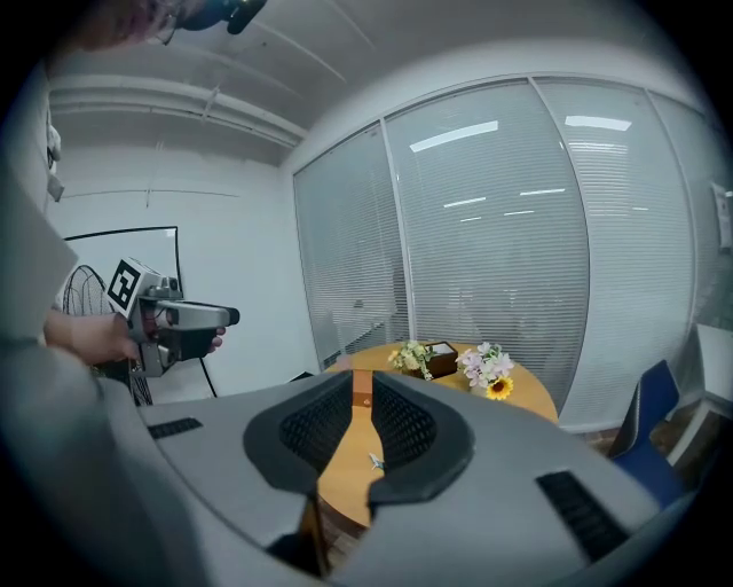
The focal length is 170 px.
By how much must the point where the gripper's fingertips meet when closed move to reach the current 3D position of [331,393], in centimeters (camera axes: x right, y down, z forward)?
(-1.2, 0.4, -2.1)

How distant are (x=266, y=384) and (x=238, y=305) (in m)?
0.856

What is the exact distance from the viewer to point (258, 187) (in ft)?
5.093

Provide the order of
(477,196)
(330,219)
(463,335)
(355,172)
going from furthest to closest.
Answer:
(330,219) → (355,172) → (463,335) → (477,196)

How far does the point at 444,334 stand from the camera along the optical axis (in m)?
1.053

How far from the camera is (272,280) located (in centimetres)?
168.0

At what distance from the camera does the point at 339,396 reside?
9.3cm

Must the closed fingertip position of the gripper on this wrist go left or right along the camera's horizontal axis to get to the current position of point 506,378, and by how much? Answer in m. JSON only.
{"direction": "right", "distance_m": 0.454}

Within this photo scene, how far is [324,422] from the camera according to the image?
0.078 m

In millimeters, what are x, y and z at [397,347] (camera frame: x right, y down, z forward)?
(197, 359, 1022)

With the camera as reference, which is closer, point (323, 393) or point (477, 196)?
point (323, 393)

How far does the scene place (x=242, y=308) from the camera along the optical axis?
1418mm

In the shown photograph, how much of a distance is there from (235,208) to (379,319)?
5.662 ft

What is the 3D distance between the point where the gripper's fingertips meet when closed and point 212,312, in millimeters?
205

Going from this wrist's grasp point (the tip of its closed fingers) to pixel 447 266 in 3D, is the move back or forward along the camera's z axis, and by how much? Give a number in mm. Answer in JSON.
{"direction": "forward", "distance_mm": 880}

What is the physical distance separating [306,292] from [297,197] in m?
1.022

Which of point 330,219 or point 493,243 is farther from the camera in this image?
point 330,219

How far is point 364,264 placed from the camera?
51.87 inches

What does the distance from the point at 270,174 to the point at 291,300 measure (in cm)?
150.8

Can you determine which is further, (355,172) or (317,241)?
(317,241)

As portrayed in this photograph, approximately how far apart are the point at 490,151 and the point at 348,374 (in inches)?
50.20

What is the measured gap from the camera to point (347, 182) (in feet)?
4.201

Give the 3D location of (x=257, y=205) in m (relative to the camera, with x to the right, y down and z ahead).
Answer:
(-1.151, -0.887, 1.556)

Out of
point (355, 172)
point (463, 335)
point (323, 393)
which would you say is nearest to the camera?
point (323, 393)

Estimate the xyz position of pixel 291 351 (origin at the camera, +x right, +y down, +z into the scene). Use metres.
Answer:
(-0.833, 0.694, 1.794)

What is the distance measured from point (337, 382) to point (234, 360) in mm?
1794

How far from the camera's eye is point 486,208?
80.6 cm
